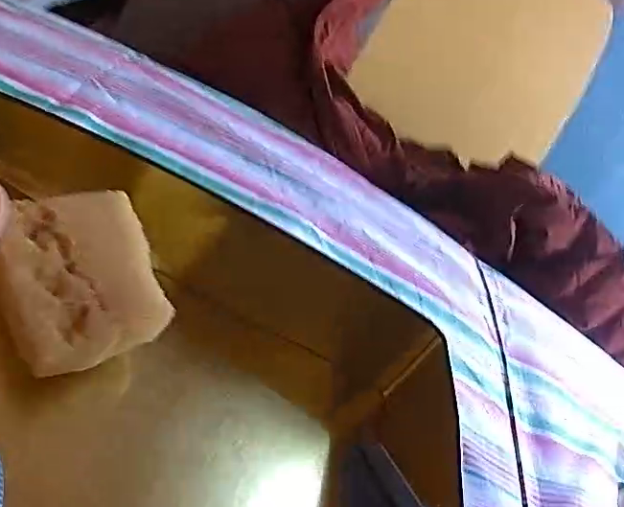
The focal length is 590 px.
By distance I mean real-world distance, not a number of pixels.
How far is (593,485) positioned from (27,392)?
1.227 ft

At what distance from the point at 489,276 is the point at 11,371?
1.367ft

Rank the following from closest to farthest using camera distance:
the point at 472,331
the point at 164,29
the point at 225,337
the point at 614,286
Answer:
the point at 225,337 → the point at 472,331 → the point at 614,286 → the point at 164,29

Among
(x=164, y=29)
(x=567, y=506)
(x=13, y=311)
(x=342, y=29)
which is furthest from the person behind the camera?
(x=164, y=29)

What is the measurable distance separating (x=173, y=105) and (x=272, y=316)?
0.20 metres

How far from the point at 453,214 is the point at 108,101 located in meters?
0.50

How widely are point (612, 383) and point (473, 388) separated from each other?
0.27 meters

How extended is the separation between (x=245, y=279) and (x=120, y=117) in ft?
0.54

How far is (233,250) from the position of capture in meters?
0.27

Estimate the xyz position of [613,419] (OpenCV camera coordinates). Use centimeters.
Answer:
(28.3, 14.1, 47.3)

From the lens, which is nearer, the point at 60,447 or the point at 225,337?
the point at 60,447

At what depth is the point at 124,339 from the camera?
7.90 inches

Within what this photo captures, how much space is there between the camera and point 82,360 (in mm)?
188

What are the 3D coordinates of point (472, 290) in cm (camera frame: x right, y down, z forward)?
(13.0, 2.8, 46.3)

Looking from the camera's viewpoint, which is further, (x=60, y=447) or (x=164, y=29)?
(x=164, y=29)

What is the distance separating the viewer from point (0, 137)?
0.25 metres

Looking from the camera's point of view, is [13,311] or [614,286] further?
[614,286]

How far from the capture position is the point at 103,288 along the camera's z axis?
200 mm

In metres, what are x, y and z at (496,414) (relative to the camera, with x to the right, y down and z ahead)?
(0.122, 0.099, 0.356)

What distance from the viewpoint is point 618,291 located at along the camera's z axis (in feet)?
2.33

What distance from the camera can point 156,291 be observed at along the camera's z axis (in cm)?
21.3

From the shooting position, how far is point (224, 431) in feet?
0.77

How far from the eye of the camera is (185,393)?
0.24 metres
